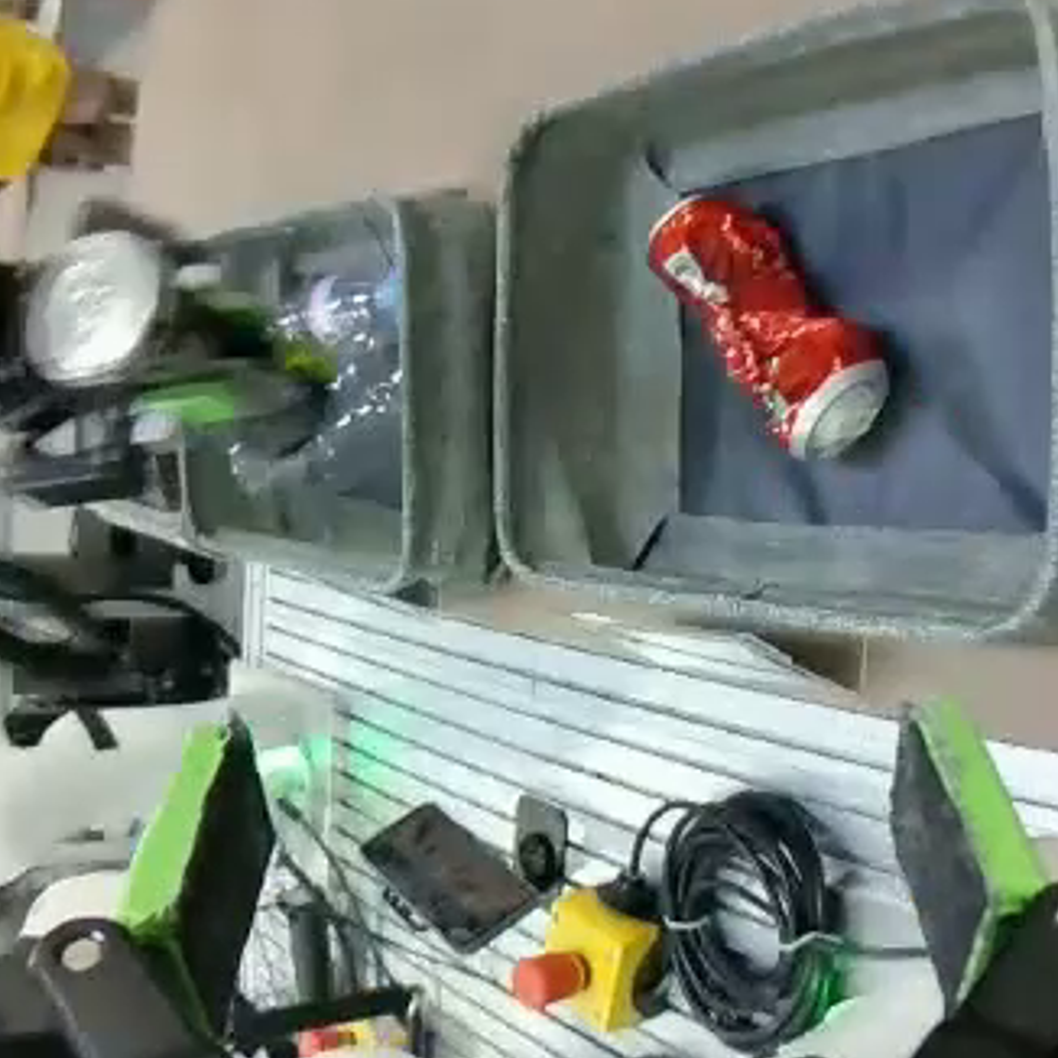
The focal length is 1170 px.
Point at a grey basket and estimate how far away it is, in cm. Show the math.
Pixel: (968, 69)
Endpoints: (825, 17), (825, 627)
Apparent span = 627 - 17 = 610 px
Real span: about 22.2 cm
Distance = focal length * real span / apparent span = 1170 * 22.2 / 610 = 42.6 cm
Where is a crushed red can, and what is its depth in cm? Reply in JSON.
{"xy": [809, 361], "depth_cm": 46.0}
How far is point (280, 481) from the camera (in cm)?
80.0
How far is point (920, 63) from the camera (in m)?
0.424
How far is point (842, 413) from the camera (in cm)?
45.4
